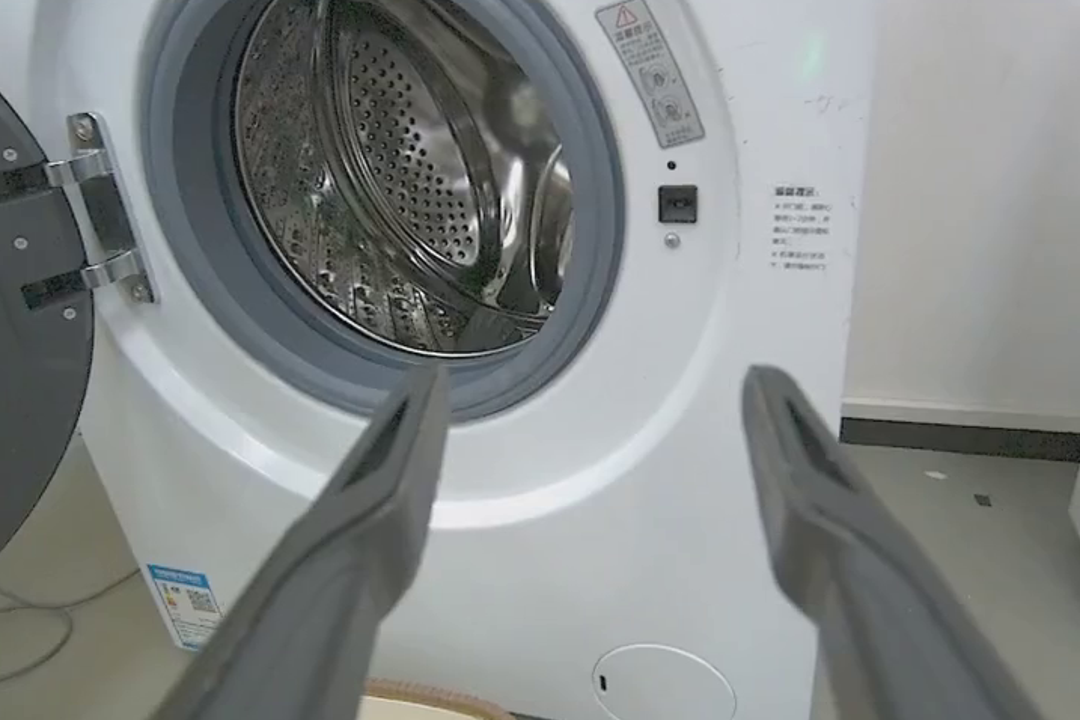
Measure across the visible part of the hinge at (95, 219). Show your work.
Actual span ≈ 11.4 cm
Opposite edges: (66, 126), (116, 284)
Apparent span = √((116 − 66)² + (284 − 126)²) = 166 px
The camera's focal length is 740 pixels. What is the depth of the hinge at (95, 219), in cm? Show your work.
Depth = focal length × actual span ÷ apparent span = 740 × 11.4 ÷ 166 = 50.8 cm
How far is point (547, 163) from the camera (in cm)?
81.1
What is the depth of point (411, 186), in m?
0.87
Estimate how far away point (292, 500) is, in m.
0.58
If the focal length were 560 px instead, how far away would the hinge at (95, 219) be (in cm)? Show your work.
Depth = focal length × actual span ÷ apparent span = 560 × 11.4 ÷ 166 = 38.5 cm
